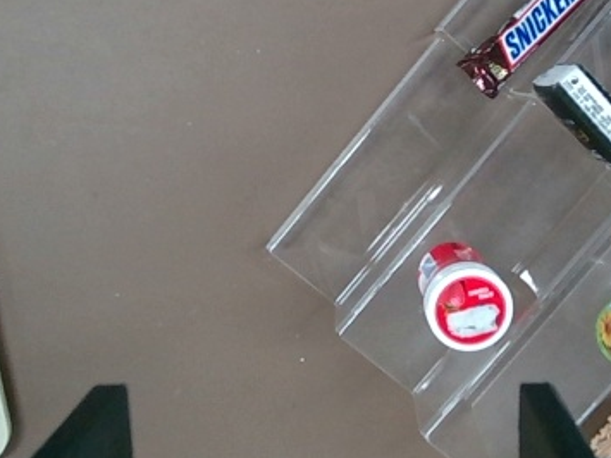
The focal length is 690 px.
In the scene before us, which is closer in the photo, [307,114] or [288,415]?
[307,114]

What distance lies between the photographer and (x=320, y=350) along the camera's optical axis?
625 millimetres

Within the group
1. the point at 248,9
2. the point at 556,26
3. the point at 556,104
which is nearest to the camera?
the point at 556,104

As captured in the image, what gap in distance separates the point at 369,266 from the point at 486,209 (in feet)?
0.371

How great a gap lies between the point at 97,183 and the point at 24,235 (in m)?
0.076

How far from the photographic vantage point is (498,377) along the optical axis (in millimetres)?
526

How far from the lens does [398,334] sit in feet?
1.923

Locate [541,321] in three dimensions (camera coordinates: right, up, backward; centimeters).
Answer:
(17.2, -6.8, -49.5)

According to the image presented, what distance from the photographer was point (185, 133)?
595mm

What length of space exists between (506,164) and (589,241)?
13.3 centimetres

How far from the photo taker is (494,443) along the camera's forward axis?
0.538m

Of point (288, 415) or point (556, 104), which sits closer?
point (556, 104)

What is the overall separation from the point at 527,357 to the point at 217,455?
0.972 feet

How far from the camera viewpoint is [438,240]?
0.584 meters

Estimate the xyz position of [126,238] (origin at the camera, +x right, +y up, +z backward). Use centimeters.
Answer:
(-15.4, -0.7, -61.6)

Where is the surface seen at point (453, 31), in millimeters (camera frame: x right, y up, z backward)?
(125, 167, -557)

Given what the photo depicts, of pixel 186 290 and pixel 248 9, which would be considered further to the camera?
pixel 186 290

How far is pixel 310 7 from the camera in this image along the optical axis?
1.863ft

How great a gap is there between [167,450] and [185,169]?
252 millimetres

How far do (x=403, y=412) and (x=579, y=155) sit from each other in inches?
10.93

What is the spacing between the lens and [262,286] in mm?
617

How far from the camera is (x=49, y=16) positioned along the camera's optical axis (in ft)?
1.912

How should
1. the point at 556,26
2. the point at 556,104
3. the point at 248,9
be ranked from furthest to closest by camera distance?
the point at 248,9, the point at 556,26, the point at 556,104
